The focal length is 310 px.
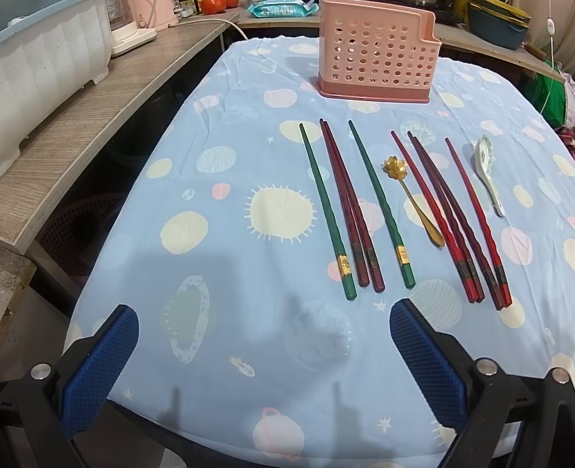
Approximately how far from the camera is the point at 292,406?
0.613 feet

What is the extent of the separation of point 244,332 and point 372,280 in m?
0.110

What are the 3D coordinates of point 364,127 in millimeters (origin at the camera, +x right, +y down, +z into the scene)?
(102, -138, 379)

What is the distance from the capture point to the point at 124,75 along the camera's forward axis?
43.7 cm

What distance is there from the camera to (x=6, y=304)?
0.246m

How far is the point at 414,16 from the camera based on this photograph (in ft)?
1.053

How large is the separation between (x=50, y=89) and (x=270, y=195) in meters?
0.364

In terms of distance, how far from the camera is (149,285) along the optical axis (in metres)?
0.244

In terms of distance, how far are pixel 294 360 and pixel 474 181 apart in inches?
11.43

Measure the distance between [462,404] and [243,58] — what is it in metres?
0.618

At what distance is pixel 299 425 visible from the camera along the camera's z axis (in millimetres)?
179

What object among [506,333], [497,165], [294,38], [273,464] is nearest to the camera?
[273,464]

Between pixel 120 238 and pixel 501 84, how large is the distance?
795mm

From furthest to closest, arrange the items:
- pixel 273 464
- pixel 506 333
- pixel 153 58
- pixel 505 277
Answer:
pixel 153 58
pixel 505 277
pixel 506 333
pixel 273 464

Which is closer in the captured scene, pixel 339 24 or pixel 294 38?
pixel 339 24

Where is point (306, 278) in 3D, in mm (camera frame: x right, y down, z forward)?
(15, 36, 249)

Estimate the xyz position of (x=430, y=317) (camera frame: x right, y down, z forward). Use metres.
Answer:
(0.116, 0.068, 0.224)

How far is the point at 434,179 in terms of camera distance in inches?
12.46

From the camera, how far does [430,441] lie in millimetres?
164

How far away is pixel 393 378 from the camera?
0.197 meters

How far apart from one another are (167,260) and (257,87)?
1.048ft

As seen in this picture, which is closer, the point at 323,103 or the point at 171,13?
the point at 323,103

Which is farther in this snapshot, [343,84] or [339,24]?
[343,84]
